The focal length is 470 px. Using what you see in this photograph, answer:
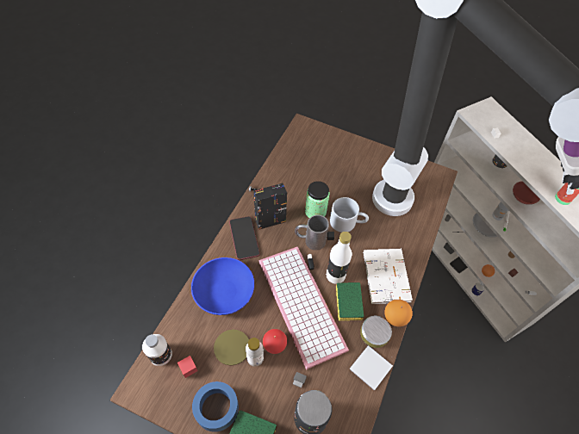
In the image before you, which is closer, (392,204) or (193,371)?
(193,371)

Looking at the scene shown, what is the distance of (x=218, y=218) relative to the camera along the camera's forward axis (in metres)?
2.586

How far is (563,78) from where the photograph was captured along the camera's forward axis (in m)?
0.908

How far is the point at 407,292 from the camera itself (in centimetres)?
139.0

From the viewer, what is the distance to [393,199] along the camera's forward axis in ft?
5.011

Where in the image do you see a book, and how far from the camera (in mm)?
(387, 275), 1418 mm

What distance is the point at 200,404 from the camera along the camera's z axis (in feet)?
3.887

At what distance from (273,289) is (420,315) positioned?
3.879 ft

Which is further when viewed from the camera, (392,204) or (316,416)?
(392,204)

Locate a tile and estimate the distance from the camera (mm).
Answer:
(370, 368), 1273 mm

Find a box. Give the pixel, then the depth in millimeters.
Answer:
(270, 206), 1427 millimeters

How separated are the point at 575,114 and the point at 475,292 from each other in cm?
157.3

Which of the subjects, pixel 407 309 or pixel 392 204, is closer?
pixel 407 309

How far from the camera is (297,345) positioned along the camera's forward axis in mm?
1294

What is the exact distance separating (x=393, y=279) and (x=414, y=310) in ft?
3.256

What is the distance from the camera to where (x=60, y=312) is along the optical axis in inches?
89.31

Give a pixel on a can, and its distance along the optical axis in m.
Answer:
(376,331), 1.299 m

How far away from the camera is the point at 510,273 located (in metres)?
2.040

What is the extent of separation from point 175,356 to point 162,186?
5.151ft

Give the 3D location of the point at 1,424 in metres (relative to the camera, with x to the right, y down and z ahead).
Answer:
(-1.195, 0.866, 1.993)

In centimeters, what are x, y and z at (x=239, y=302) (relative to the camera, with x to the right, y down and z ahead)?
(-14.5, 25.0, 136.4)
